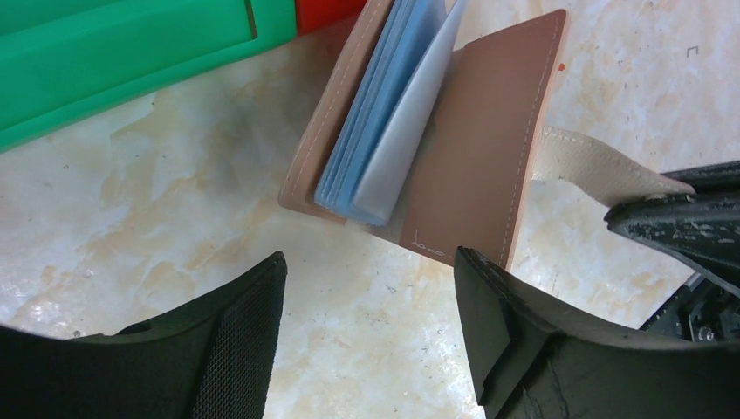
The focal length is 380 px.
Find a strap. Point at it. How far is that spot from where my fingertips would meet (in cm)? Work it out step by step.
Where the fingertips would meet: at (376, 258), depth ≈ 14.9 cm
Strap: at (574, 159), depth ≈ 14.4 cm
Ahead = object depth − fingertip depth = 14.4 − 14.9 = -0.5 cm
Right of the fingertips ≈ 7.6 cm
Down from the fingertips ≈ -3.9 cm
Distance = √(ahead² + right² + down²) = √((-0.5)² + 7.6² + (-3.9)²) = 8.6 cm
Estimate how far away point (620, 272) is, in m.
0.301
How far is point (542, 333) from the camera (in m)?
0.075
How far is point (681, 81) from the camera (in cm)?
30.0
